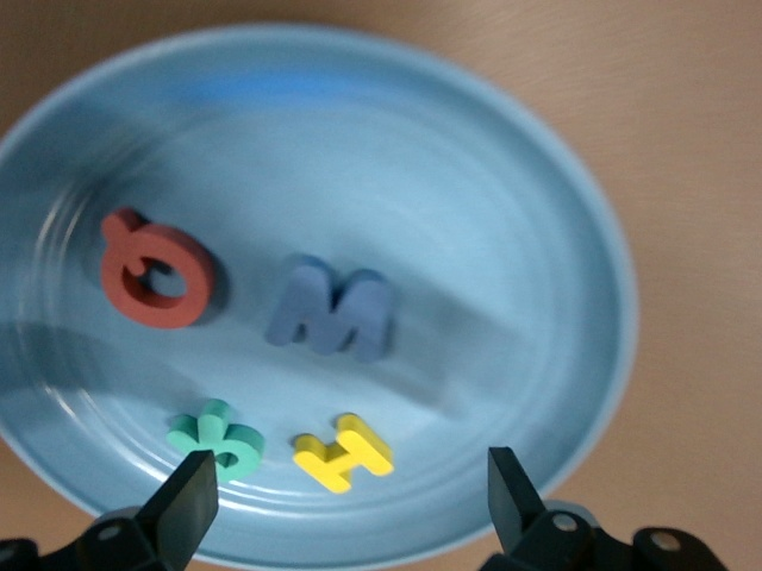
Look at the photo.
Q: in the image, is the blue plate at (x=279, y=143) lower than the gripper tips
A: no
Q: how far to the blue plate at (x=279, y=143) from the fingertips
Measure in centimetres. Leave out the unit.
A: 10.8
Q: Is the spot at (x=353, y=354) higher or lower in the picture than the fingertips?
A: higher
